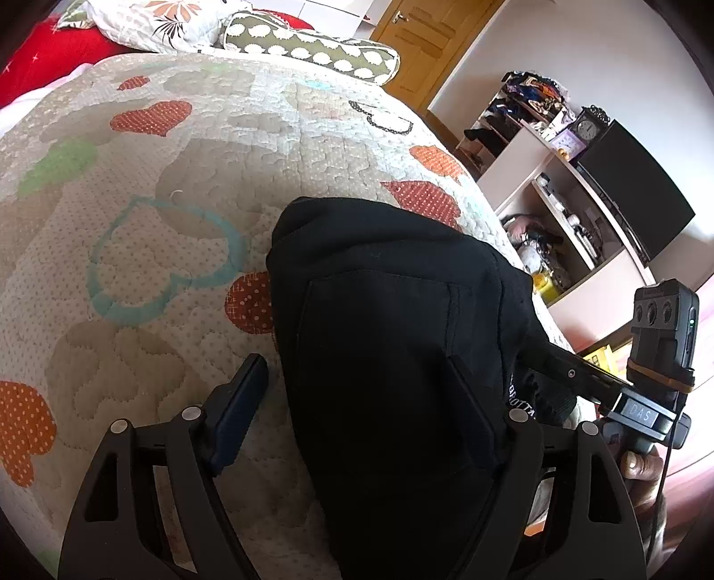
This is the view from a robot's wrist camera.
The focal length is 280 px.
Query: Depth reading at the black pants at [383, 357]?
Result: 10.1 centimeters
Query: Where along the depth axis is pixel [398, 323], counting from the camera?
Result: 10.8 centimeters
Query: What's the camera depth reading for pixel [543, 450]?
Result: 5.1 centimeters
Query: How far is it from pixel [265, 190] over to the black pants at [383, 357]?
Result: 14.4 centimeters
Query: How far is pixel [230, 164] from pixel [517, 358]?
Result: 24.4 centimeters
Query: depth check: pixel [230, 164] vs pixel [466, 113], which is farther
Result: Pixel [466, 113]
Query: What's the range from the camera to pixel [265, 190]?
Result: 17.9 centimeters
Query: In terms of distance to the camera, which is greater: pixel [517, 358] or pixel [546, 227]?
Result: Pixel [546, 227]
